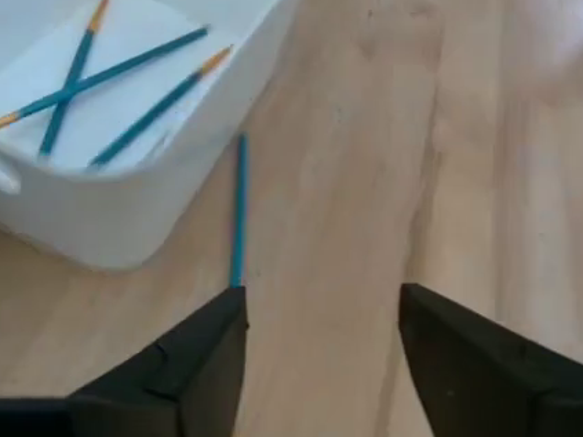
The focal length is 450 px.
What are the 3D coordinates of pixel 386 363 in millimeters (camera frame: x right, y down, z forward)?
(43, 66, 203)

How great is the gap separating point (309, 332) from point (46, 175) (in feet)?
0.413

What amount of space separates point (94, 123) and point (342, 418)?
18.7cm

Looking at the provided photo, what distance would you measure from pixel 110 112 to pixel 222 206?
0.264ft

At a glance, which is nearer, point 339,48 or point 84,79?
point 84,79

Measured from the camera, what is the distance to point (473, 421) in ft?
0.242

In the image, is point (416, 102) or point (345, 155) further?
point (416, 102)

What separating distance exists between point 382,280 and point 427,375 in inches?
5.36

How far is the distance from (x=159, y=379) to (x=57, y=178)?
0.296 ft

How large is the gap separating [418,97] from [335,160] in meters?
0.093

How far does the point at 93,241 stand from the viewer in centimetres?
16.5

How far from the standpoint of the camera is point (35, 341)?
0.172 meters

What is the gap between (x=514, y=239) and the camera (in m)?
0.261

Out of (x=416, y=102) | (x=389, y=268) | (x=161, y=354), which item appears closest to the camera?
(x=161, y=354)

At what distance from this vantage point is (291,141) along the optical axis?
0.260m

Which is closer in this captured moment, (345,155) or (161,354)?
(161,354)

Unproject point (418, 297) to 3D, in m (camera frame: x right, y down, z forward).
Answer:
(0.027, 0.017, 0.097)

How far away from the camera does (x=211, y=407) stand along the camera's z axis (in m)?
0.072

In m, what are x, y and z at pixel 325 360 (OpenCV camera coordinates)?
(0.015, 0.062, 0.196)

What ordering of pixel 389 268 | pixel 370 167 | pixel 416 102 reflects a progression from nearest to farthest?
pixel 389 268 → pixel 370 167 → pixel 416 102

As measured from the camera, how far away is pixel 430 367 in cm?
8.9

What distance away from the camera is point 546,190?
0.953ft

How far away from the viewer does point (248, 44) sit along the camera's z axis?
0.185m
